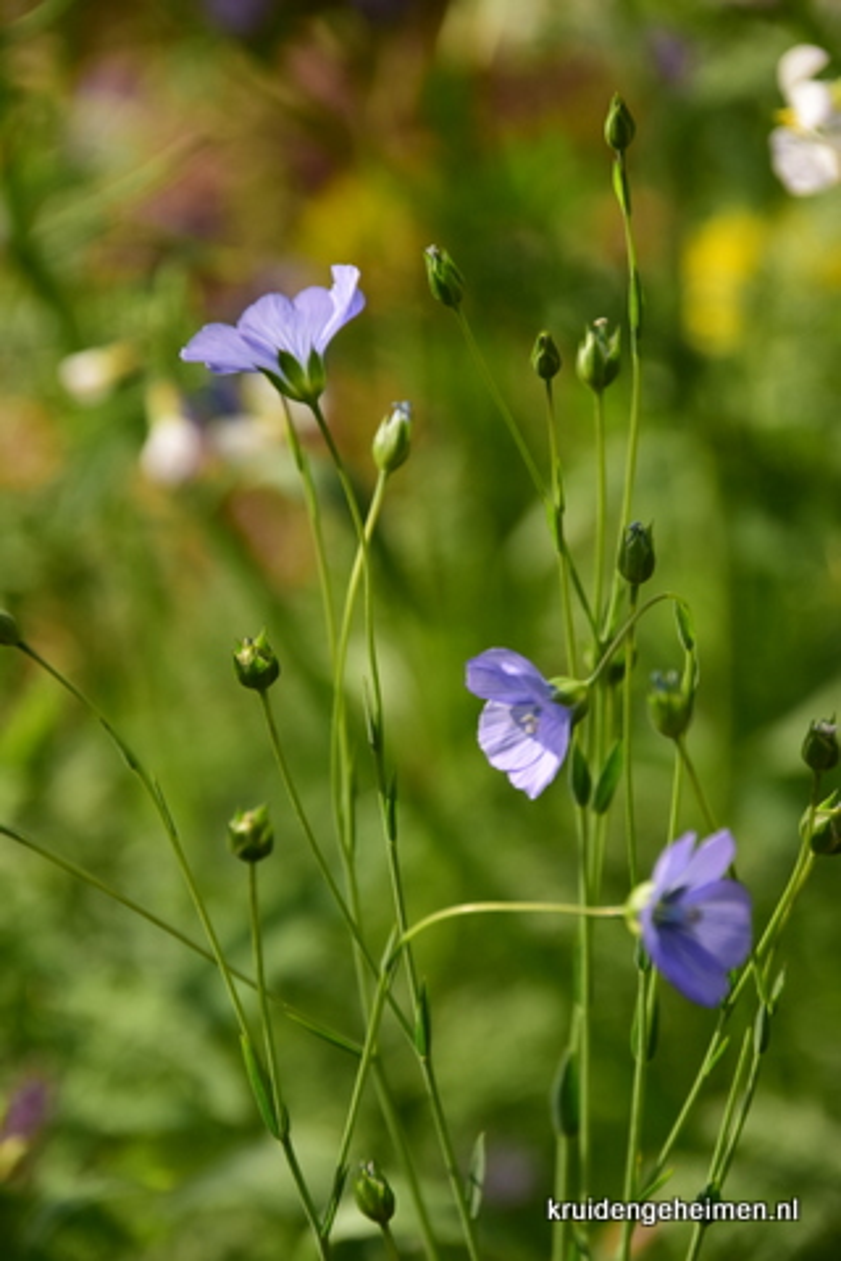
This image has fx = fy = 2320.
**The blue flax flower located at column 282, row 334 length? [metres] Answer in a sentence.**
The estimated length of the blue flax flower located at column 282, row 334 is 0.023m.

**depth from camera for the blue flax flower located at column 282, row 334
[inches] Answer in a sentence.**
The blue flax flower located at column 282, row 334 is at a depth of 10.9in.

